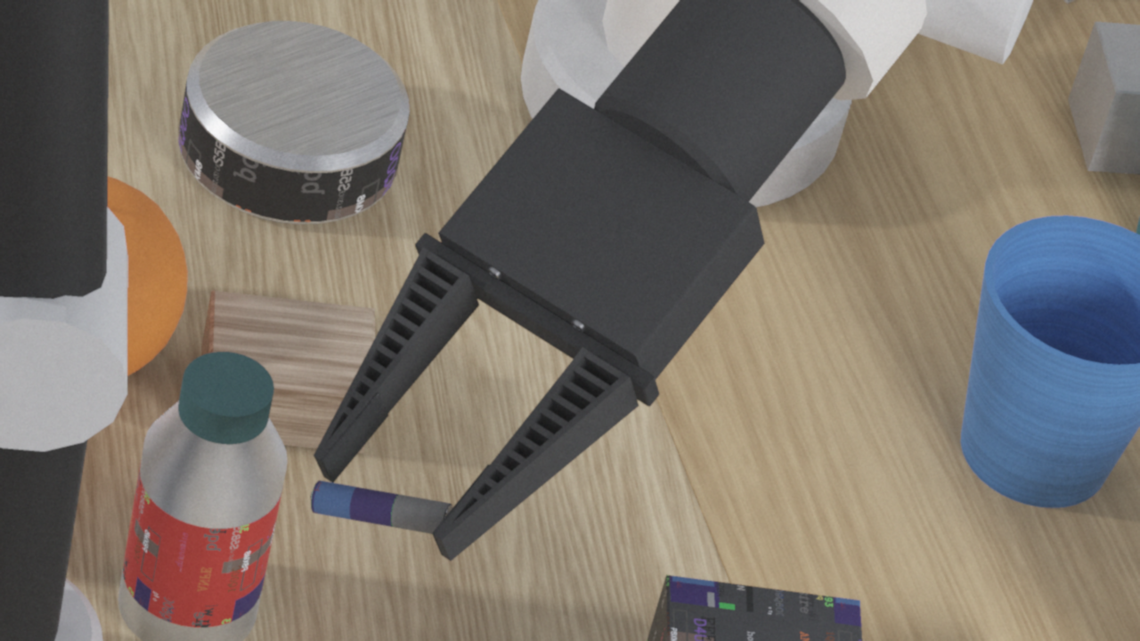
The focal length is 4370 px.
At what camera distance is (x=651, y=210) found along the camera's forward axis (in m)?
1.385

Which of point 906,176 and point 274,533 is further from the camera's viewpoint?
point 906,176

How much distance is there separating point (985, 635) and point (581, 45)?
297 millimetres

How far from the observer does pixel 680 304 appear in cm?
137.0

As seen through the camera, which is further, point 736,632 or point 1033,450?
point 1033,450

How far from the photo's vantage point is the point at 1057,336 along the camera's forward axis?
5.342 ft

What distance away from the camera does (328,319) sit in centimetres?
156.8

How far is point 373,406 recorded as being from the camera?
1.377 metres

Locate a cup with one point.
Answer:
(1038, 392)

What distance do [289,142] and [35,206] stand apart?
0.360 metres

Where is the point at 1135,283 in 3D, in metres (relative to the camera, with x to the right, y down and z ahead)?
(0.208, -0.014, 1.605)

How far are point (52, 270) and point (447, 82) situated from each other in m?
0.452

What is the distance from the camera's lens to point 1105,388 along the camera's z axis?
155.2 cm

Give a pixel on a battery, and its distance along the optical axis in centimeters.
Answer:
(378, 507), 136.1 centimeters

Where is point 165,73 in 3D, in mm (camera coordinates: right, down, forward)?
(-157, -96, 1695)

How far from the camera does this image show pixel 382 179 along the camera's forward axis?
5.414 feet

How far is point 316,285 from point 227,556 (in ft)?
0.653

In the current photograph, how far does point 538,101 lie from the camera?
1701 millimetres
